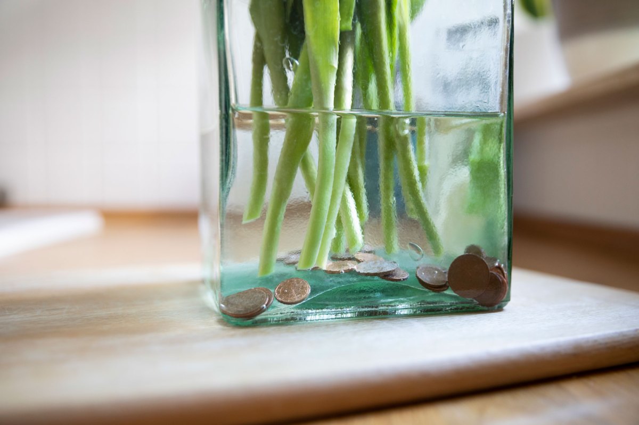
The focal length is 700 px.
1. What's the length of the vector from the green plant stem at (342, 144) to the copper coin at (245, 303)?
It's about 9.9 centimetres.
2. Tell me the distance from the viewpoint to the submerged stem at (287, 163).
Its depth is about 37.1 centimetres.
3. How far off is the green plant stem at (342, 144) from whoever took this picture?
The green plant stem at (342, 144) sits about 37.4 centimetres away.
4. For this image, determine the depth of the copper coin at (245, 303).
I'd say 36.9 centimetres.
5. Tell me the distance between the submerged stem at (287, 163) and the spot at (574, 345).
They're about 16.9 centimetres apart.
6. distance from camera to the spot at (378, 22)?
Around 37.8 centimetres.
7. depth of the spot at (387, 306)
Approximately 39.1 centimetres.
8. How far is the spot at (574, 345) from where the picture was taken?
Around 33.5 centimetres.
